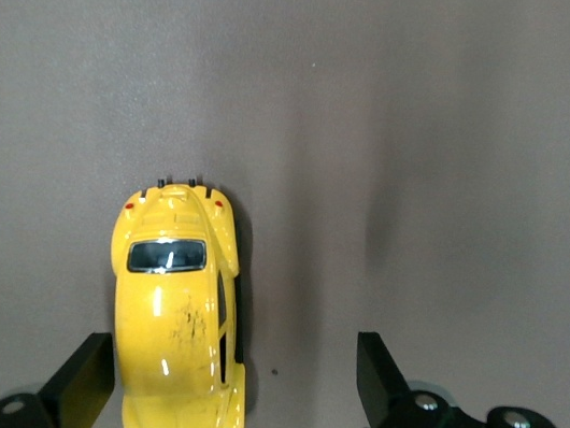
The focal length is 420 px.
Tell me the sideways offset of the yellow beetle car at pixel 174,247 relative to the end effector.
1.8 cm to the left
